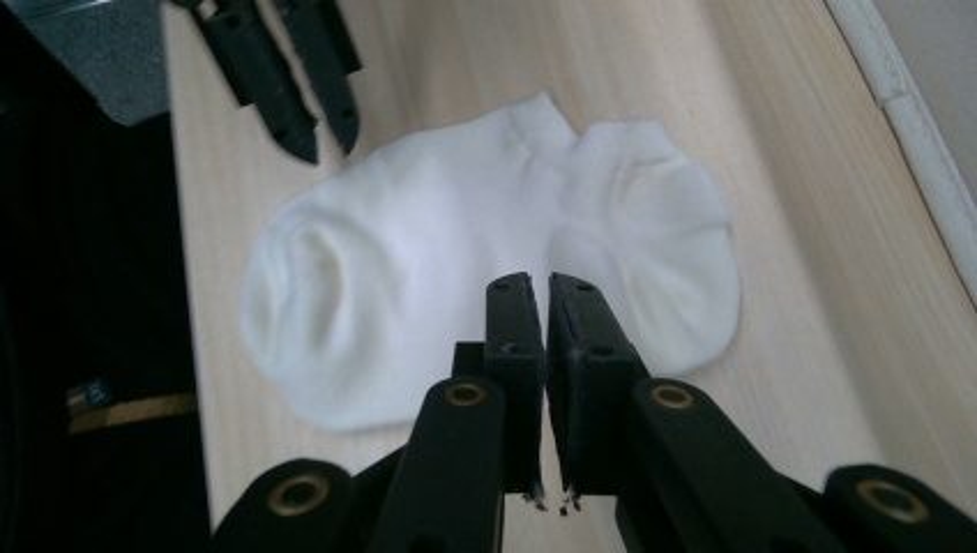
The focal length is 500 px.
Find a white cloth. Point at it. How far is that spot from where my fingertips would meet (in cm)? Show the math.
Where the fingertips would meet: at (527, 305), depth ≈ 11.2 cm
White cloth: at (494, 197), depth ≈ 15.9 cm
Ahead = object depth - fingertip depth = 15.9 - 11.2 = 4.7 cm
Right of the fingertips ≈ -0.7 cm
Down from the fingertips ≈ -3.2 cm
Straight-line distance = √(ahead² + right² + down²) = √(4.7² + (-0.7)² + (-3.2)²) = 5.7 cm
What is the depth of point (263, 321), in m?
0.156
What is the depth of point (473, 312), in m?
0.150
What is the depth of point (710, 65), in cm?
16.3
